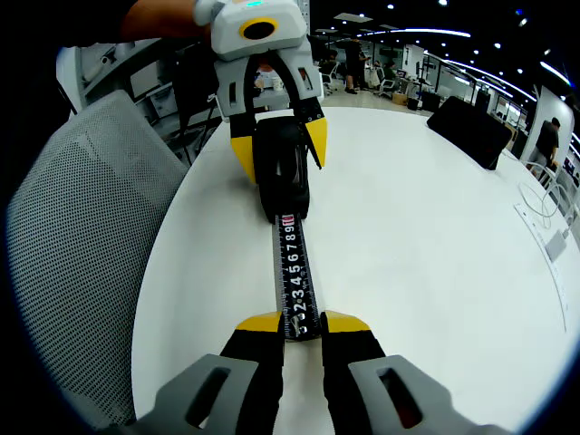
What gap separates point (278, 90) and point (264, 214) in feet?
3.42

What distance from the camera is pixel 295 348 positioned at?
0.358ft

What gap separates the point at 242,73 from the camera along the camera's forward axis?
0.428 feet

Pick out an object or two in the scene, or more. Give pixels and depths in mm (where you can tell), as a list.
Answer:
- grey mesh chair [82, 227]
- black tape measure case [280, 177]: 151 mm

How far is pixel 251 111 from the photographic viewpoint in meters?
0.15

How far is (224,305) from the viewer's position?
0.433ft

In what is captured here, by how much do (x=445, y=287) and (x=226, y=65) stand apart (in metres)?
0.28

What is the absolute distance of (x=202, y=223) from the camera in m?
0.19

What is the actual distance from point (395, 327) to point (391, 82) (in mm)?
5240

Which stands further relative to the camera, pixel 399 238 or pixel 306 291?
pixel 399 238

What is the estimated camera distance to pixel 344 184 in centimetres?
22.3

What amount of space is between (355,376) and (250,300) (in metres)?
0.10

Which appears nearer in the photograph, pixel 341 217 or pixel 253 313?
pixel 253 313

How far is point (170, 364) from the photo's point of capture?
0.09m

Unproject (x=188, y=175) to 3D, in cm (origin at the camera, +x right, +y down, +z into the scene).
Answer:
(-17.1, -7.5, 26.3)

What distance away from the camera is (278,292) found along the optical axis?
0.457 ft

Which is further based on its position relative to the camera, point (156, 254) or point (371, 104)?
point (371, 104)

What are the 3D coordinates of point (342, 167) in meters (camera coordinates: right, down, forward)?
(0.061, -0.075, 0.249)
